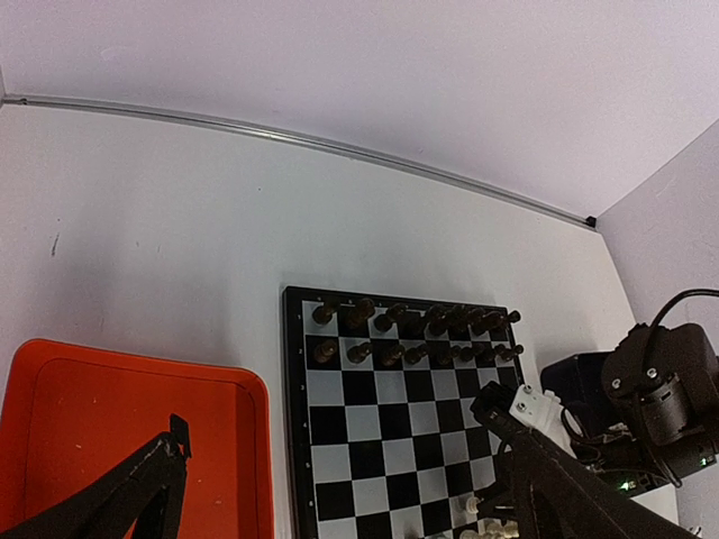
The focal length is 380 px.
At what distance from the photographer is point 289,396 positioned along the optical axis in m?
0.30

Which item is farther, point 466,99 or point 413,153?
point 413,153

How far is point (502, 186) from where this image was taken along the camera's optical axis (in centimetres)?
65.6

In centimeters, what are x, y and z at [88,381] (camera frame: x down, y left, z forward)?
(9.3, 20.4, 24.2)

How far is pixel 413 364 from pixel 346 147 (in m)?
0.32

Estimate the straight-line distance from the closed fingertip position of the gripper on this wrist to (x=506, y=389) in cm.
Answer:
20.0

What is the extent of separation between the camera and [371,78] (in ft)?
1.44

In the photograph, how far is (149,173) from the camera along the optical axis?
36.0cm

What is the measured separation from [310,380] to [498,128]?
0.46 m

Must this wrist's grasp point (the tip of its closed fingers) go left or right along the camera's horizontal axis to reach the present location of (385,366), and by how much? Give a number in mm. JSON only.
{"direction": "right", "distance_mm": 35}

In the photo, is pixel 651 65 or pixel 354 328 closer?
pixel 354 328

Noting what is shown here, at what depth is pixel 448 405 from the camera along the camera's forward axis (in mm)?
350

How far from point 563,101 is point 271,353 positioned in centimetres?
53.3

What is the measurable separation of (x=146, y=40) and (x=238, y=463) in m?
0.44

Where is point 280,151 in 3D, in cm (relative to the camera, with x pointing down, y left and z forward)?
(-13.7, 8.3, 45.0)

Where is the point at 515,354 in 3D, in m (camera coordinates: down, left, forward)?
(0.104, -0.190, 0.401)

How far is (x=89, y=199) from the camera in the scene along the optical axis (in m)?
0.32

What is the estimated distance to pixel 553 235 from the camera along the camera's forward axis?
0.63m

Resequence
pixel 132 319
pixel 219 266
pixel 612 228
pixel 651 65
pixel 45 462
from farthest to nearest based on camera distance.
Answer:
pixel 612 228, pixel 651 65, pixel 219 266, pixel 132 319, pixel 45 462

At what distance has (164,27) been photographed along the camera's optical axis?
0.34 m

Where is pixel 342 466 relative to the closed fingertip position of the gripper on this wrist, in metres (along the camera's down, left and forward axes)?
(0.113, 0.005, 0.188)

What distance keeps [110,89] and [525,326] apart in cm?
62.7

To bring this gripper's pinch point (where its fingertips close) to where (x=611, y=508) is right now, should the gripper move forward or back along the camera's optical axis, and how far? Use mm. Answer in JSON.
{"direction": "back", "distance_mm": 41}

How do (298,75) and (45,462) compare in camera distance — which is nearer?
(45,462)

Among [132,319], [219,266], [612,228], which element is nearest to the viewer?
[132,319]

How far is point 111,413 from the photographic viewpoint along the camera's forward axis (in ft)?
0.79

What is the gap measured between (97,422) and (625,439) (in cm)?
38.8
